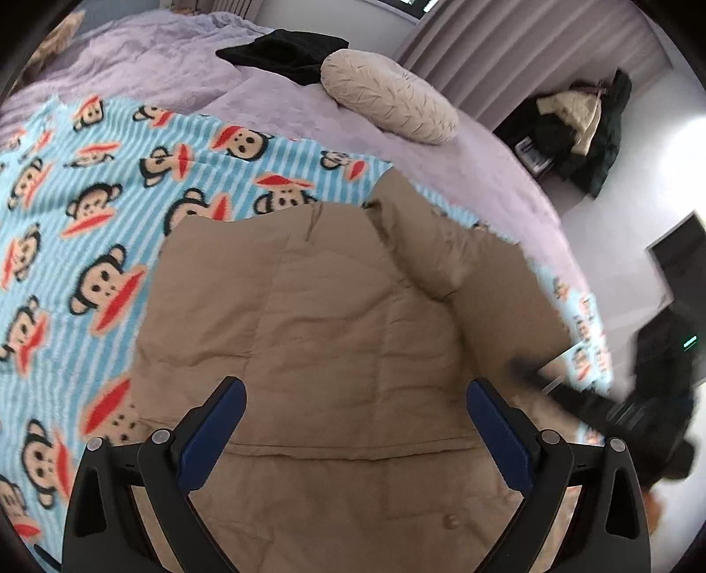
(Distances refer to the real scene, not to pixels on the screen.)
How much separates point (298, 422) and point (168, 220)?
0.226m

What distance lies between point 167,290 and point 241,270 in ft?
0.195

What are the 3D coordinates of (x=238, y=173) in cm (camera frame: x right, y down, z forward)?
(-13.5, -14.8, 26.9)

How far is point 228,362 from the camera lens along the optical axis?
162 mm

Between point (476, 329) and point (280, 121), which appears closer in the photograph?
point (476, 329)

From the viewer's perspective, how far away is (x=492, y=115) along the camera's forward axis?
1266 mm

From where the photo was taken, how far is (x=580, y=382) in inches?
15.94

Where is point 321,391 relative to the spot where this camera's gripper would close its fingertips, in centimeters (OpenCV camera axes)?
(-2.4, 2.8, 5.1)

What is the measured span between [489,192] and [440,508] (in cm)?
64.3

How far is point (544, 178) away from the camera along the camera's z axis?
5.068ft

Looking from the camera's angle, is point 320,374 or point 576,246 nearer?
point 320,374

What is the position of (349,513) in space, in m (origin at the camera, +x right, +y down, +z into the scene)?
(-0.005, 0.153, 0.153)

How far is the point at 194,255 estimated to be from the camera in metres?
0.178

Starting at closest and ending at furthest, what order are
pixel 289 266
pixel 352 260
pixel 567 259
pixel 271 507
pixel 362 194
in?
pixel 271 507
pixel 289 266
pixel 352 260
pixel 362 194
pixel 567 259

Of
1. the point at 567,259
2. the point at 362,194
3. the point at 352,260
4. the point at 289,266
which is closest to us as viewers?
the point at 289,266

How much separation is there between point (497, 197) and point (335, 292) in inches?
22.76

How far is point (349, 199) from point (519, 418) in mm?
304

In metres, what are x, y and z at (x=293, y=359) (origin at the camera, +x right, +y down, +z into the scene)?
(-0.043, 0.040, 0.181)

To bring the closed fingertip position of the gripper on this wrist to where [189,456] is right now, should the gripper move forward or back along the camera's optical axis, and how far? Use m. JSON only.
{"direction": "back", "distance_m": 0.072}

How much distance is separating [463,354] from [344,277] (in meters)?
0.143

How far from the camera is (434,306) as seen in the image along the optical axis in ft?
0.866

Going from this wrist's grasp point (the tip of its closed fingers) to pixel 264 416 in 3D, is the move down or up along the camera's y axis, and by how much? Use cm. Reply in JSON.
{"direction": "down", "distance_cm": 4.0}

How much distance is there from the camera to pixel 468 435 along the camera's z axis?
21.7cm

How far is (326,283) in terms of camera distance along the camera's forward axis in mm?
212

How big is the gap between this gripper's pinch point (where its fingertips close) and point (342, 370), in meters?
0.067

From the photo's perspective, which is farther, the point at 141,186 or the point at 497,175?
the point at 497,175

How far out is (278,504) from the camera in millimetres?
139
